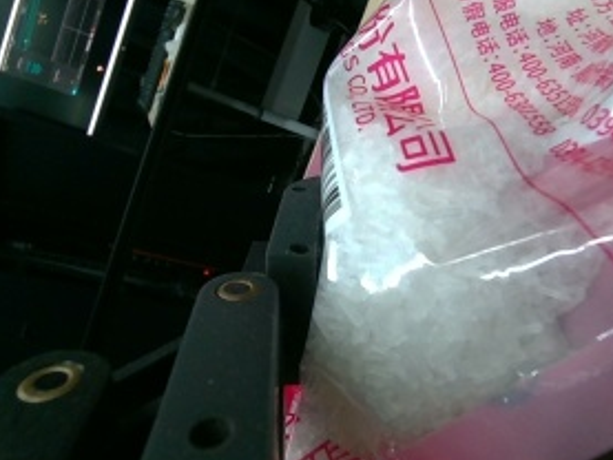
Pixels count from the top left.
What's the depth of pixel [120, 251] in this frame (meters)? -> 1.26 m.
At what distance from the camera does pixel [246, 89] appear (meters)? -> 1.76 m.
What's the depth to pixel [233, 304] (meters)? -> 0.08 m.
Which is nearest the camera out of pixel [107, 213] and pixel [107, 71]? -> Pixel [107, 71].
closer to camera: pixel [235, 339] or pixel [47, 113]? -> Pixel [235, 339].
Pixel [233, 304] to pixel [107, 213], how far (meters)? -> 1.90 m.
